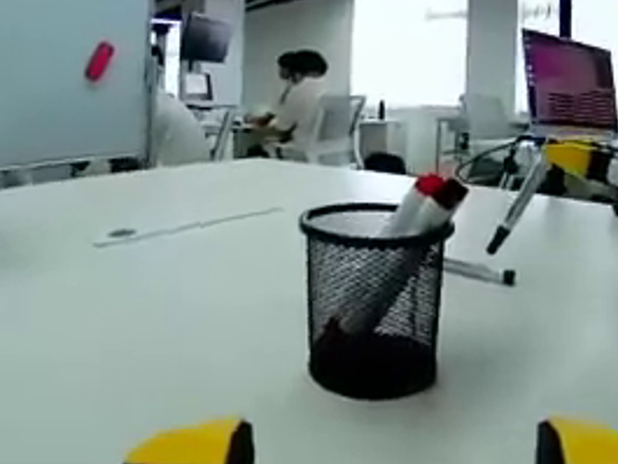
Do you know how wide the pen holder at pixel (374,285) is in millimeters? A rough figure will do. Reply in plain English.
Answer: My estimate is 74 mm.
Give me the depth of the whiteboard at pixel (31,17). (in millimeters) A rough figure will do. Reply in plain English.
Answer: That's 1013 mm.
